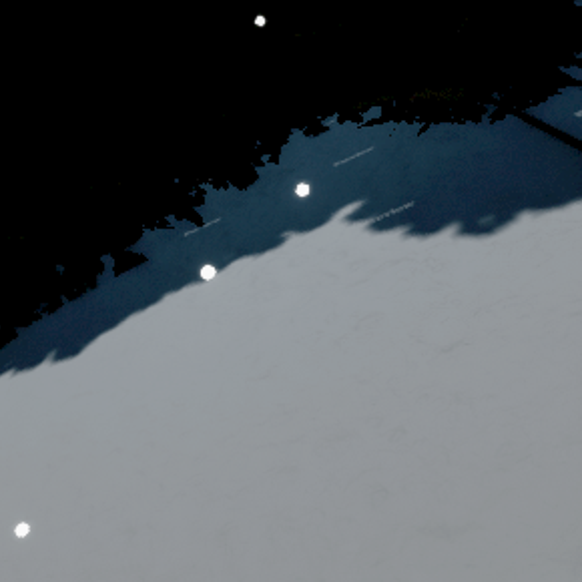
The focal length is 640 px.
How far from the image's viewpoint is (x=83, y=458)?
576 cm

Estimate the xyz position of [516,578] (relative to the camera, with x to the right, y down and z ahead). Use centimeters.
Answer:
(108, 138, 316)

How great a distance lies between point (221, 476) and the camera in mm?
4722

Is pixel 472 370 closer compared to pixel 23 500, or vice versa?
pixel 472 370

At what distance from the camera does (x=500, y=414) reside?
4087 mm

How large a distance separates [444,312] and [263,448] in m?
1.82

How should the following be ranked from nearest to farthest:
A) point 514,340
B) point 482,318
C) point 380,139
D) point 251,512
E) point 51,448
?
point 251,512
point 514,340
point 482,318
point 51,448
point 380,139

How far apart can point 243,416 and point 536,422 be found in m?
2.29

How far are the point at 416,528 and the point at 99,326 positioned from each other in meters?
5.74

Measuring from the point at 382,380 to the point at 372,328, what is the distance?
0.75 metres

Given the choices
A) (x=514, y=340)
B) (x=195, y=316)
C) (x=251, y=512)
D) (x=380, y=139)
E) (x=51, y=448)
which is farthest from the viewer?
(x=380, y=139)

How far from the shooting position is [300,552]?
384 centimetres

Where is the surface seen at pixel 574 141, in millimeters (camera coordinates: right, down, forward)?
(2902, -1537, 6671)

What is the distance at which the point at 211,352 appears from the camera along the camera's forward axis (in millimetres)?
6391

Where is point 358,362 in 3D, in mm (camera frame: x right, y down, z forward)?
(533, 569, 5195)

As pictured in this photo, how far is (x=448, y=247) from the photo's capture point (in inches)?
241

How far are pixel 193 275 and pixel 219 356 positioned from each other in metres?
2.37

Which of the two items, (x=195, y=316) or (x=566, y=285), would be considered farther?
(x=195, y=316)

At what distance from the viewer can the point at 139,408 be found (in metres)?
6.09

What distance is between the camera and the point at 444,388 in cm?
450

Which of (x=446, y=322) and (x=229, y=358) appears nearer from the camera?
(x=446, y=322)

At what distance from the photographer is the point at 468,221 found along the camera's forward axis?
6.39 metres

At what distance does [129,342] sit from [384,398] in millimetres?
3804
